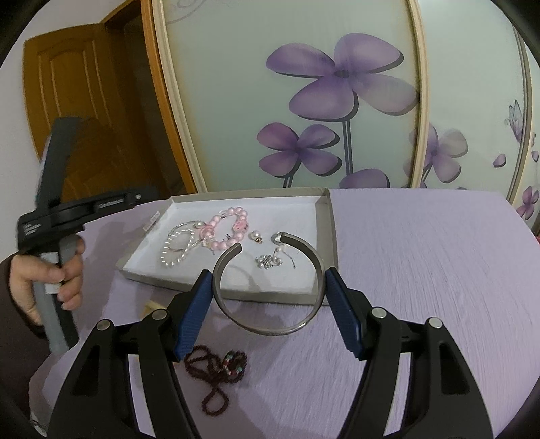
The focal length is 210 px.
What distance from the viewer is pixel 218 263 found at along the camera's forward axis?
12.6 centimetres

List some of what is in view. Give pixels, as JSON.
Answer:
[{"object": "white tray", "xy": [329, 236]}, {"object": "silver open cuff bangle", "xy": [267, 297]}]

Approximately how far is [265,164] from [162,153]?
1692 millimetres

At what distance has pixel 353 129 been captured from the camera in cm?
58.0

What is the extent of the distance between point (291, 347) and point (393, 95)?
696 millimetres

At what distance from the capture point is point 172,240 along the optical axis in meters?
0.31

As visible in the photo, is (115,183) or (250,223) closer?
(250,223)

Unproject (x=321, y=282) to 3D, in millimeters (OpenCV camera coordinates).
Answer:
(31, 37, 116)

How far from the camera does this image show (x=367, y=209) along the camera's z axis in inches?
11.87

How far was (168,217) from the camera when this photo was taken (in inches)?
14.33

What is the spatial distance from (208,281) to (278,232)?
18.7 centimetres

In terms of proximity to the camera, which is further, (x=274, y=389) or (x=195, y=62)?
(x=195, y=62)

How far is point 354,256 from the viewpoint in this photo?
0.778 ft

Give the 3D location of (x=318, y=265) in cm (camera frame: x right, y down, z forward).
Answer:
(3.1, 2.8, 12.5)

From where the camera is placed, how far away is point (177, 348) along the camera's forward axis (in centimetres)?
6.0

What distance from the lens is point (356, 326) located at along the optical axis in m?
0.07

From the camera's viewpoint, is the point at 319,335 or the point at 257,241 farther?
the point at 257,241

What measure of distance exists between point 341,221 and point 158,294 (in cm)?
27.4
